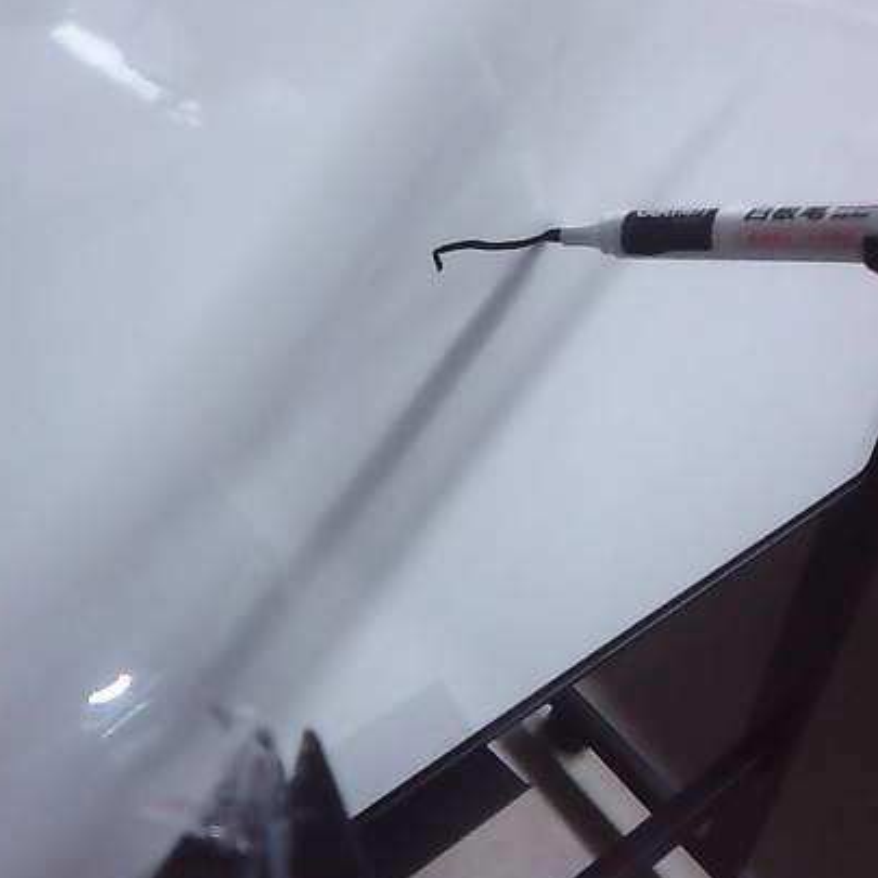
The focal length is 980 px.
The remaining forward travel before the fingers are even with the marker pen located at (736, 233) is 7.9 inches.
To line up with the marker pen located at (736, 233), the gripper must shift right.
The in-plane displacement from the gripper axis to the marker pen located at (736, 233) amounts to 4.3 inches to the right and 0.8 inches down.
